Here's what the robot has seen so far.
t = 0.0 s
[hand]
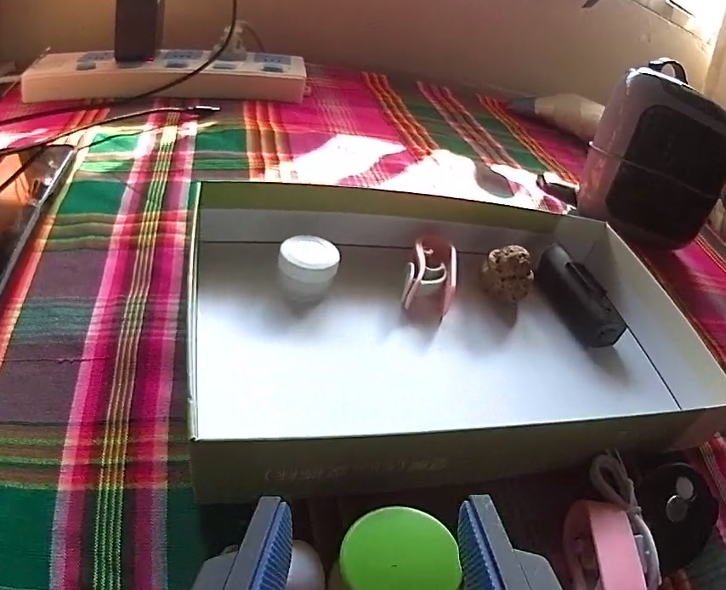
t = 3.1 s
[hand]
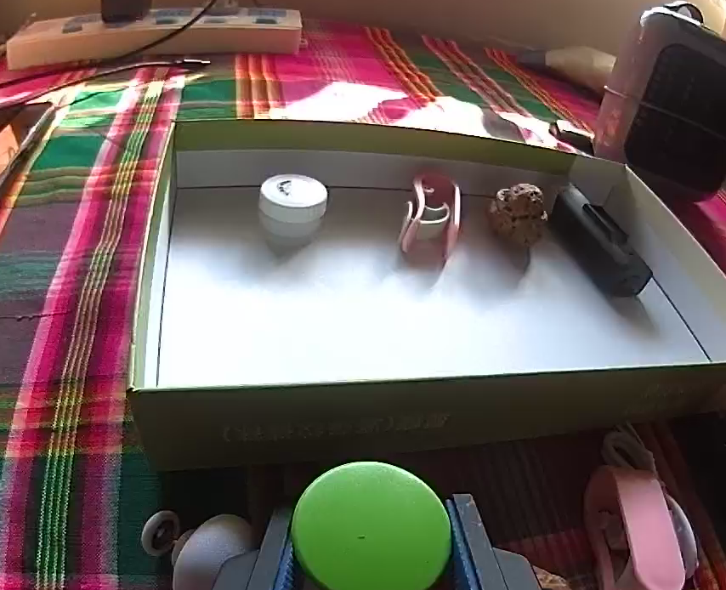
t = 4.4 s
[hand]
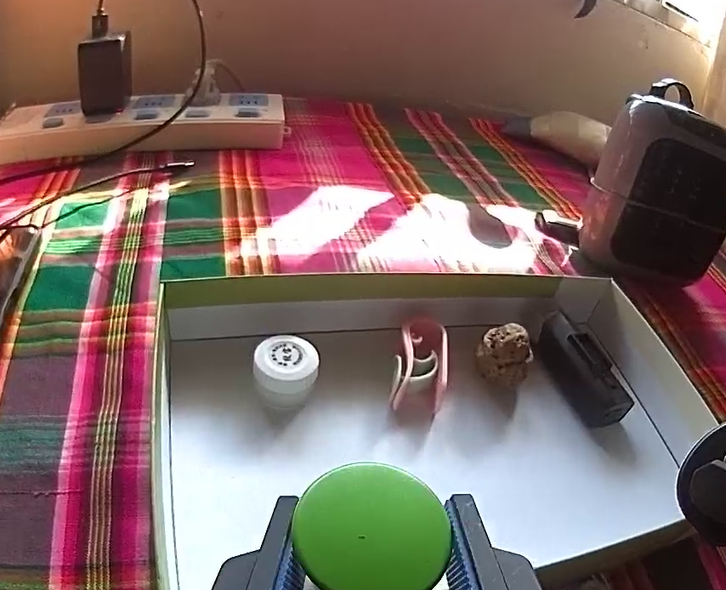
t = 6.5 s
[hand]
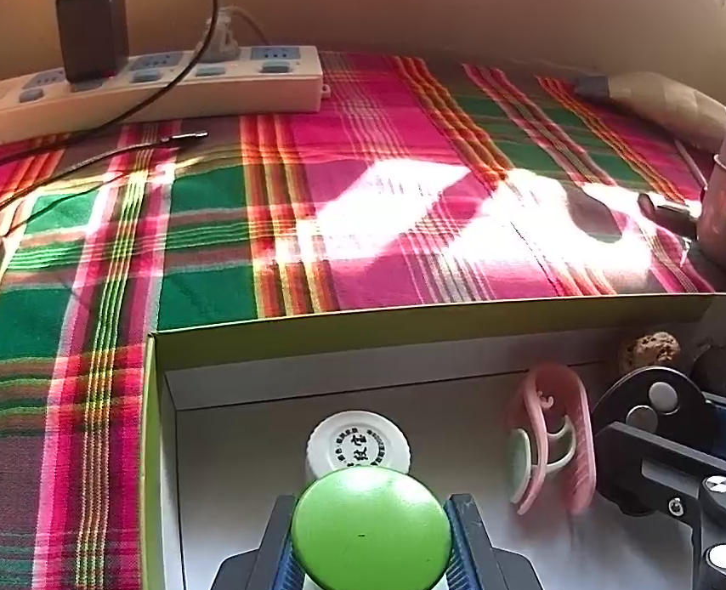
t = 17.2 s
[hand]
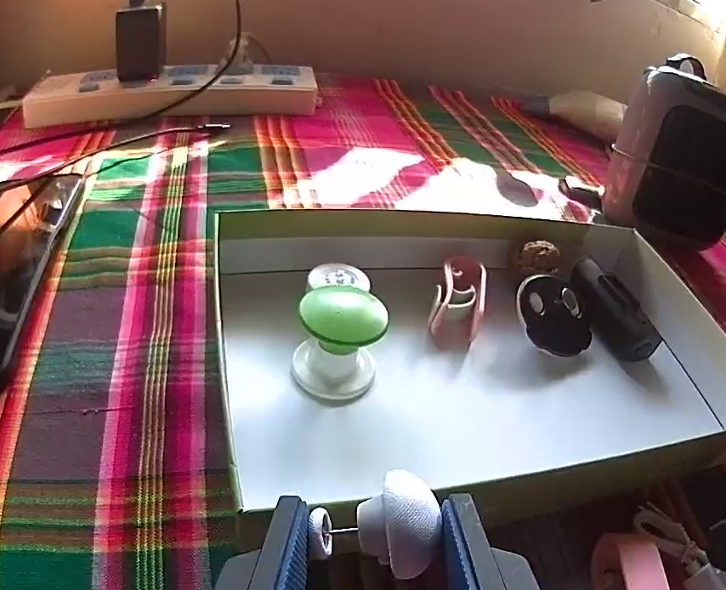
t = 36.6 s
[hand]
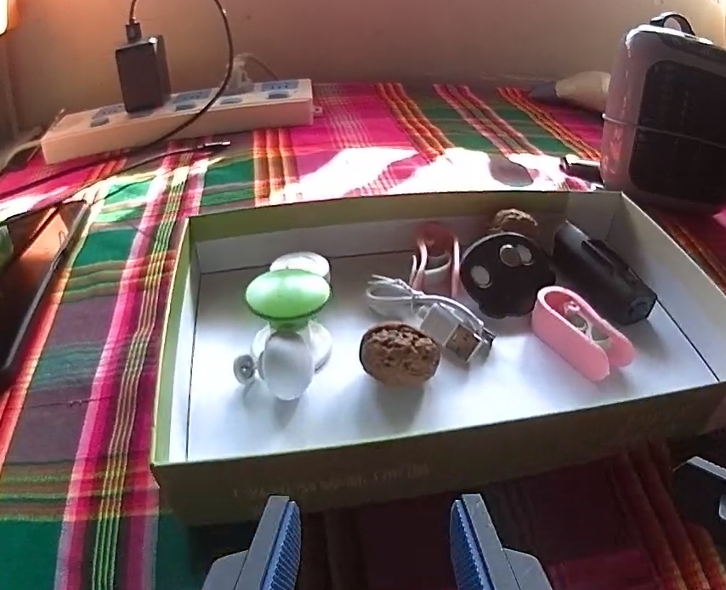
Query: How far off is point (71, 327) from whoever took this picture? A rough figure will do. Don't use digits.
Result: twenty-four centimetres
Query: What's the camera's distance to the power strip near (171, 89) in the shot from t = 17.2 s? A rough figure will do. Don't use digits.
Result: thirty-nine centimetres
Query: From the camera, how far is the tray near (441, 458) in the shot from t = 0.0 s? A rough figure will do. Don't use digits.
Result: sixteen centimetres
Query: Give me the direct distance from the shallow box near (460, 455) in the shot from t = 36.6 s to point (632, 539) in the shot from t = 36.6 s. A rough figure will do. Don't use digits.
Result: seven centimetres
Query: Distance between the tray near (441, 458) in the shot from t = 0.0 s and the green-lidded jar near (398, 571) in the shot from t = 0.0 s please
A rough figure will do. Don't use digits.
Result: five centimetres
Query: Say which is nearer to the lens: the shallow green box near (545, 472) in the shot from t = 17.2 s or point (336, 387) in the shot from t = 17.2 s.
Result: the shallow green box near (545, 472) in the shot from t = 17.2 s
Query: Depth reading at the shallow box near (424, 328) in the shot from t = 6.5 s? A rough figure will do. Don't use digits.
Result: fifteen centimetres
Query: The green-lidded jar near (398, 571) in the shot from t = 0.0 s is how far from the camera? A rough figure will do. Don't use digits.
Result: twelve centimetres
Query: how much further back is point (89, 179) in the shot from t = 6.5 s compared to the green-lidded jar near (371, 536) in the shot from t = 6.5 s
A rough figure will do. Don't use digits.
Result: fifteen centimetres
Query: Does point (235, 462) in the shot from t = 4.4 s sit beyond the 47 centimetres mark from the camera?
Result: nope
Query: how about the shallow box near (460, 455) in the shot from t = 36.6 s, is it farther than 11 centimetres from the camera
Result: yep
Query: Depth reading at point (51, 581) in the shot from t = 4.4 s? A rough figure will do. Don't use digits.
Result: fourteen centimetres
